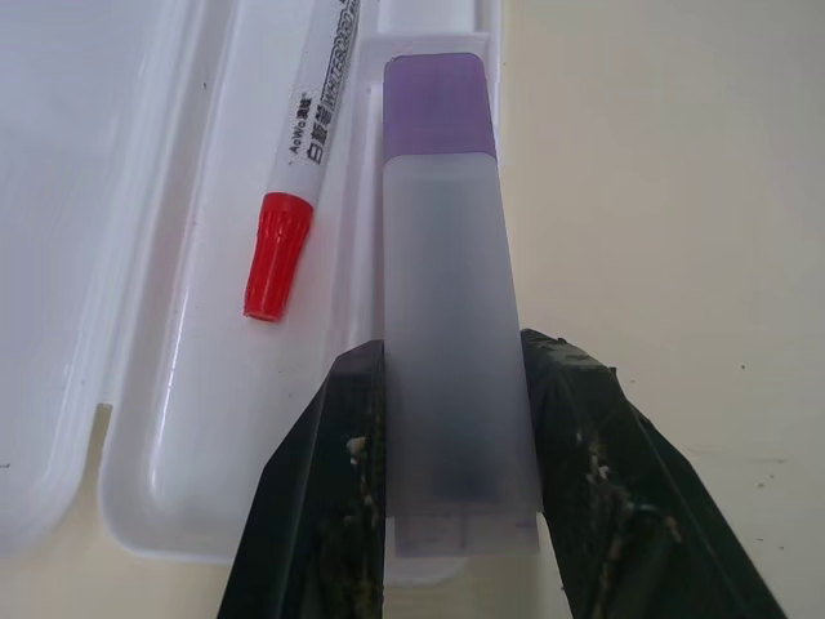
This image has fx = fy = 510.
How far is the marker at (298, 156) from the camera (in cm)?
13.3
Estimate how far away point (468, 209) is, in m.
0.104
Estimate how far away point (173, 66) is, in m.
0.148
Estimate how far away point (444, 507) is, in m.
0.080
